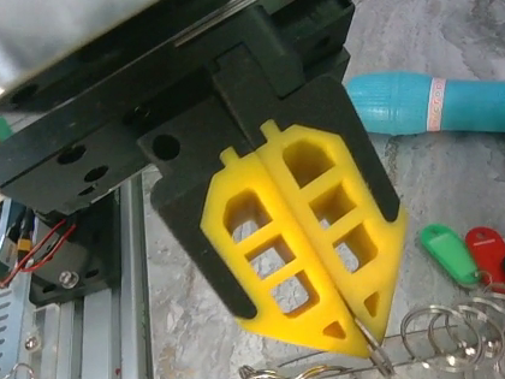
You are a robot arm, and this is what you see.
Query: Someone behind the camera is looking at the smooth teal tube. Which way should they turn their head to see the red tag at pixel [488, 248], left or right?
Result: right
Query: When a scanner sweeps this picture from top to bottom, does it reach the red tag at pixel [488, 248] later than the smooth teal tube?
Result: yes
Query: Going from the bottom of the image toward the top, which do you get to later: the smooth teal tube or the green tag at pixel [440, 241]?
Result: the smooth teal tube
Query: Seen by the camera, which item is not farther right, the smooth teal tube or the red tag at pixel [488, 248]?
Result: the smooth teal tube
